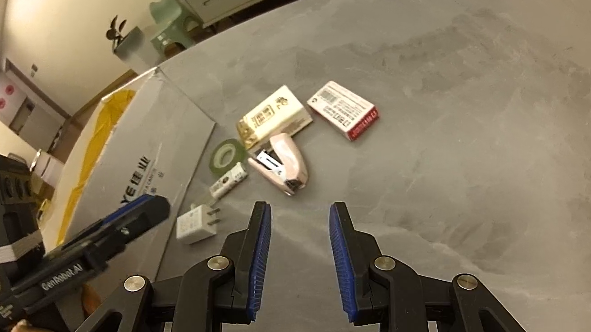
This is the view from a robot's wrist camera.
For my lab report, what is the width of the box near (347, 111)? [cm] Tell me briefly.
Roughly 3.8 cm.

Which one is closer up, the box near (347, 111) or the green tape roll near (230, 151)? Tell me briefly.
The box is in front.

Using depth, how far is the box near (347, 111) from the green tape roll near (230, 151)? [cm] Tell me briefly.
roughly 15.4 cm

